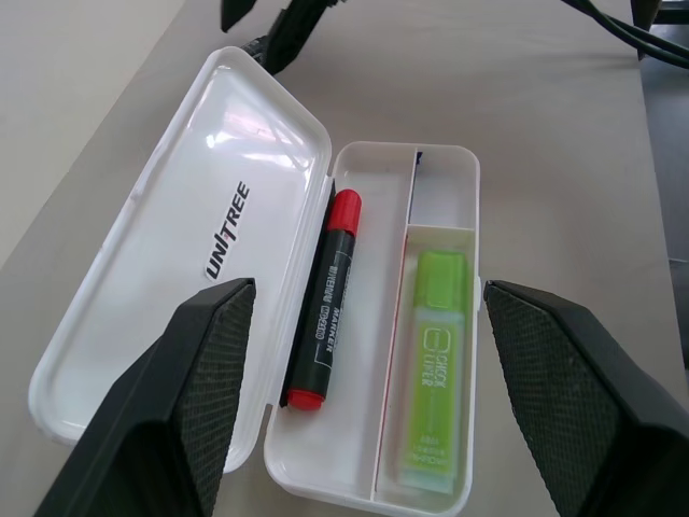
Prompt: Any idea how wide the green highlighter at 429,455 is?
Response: About 2.2 cm

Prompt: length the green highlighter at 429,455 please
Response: About 11.2 cm

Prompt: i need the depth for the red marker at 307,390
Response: About 18.8 cm

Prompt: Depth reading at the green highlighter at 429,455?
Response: About 17.4 cm

